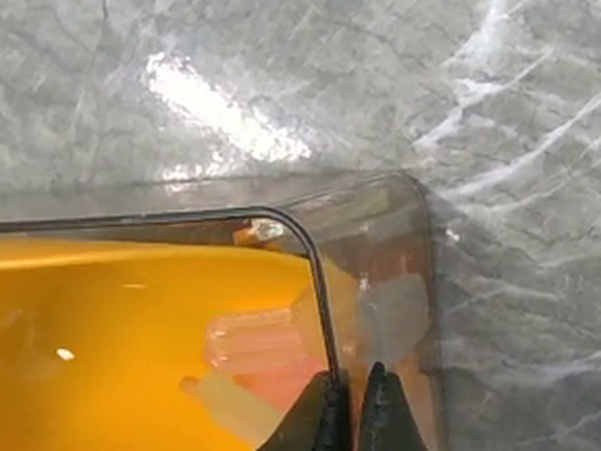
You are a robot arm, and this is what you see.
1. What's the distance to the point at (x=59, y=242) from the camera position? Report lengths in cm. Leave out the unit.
19.4
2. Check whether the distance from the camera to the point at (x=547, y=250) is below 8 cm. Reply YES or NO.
NO
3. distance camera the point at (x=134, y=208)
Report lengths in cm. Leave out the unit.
20.4
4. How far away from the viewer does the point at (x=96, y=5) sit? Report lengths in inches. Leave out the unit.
8.4
